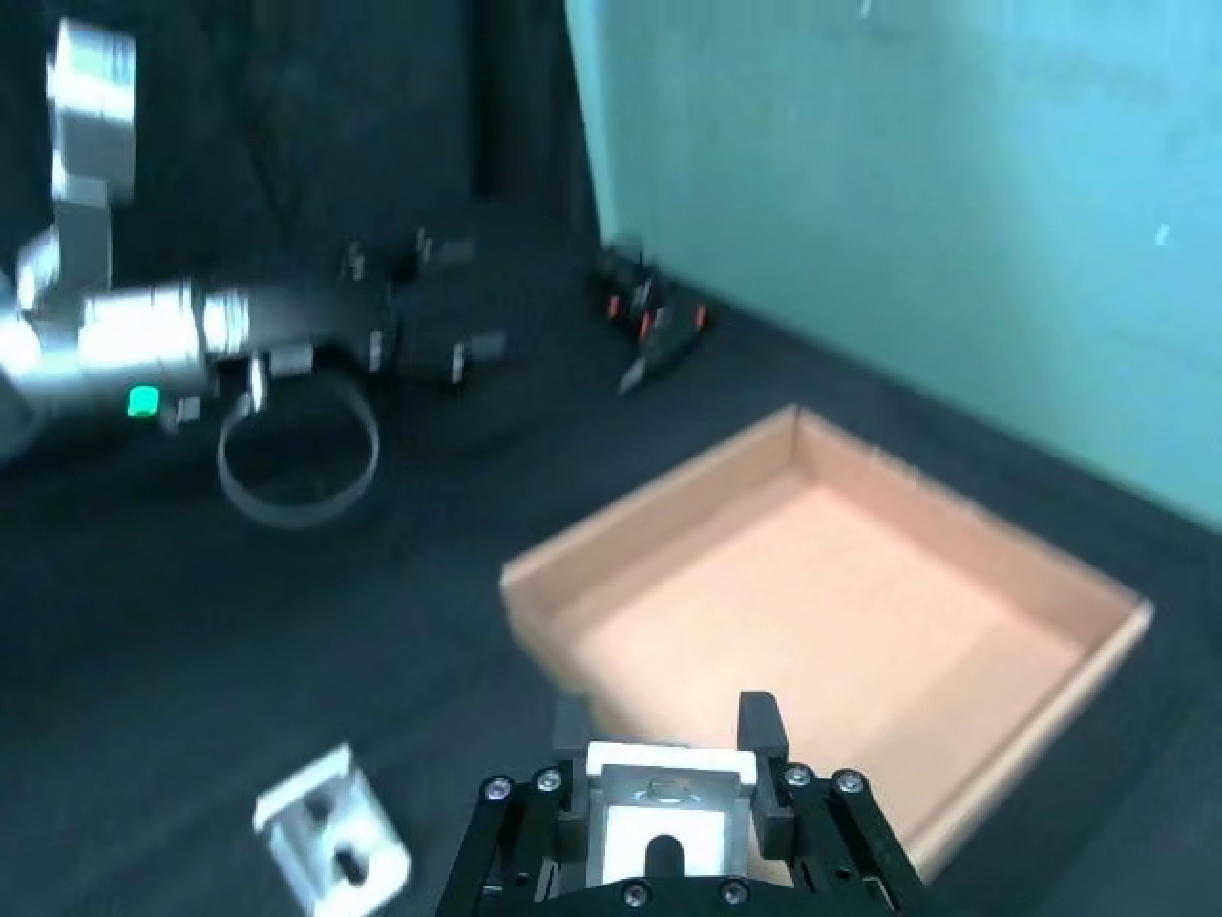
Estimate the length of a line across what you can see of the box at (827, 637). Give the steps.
Real size ≈ 20.9 cm
Edges: (602, 512), (1039, 755)
Size in pixels = √((1039 - 602)² + (755 - 512)²) = 500 px
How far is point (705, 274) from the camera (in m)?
1.097
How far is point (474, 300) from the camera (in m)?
0.666
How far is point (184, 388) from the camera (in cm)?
37.5
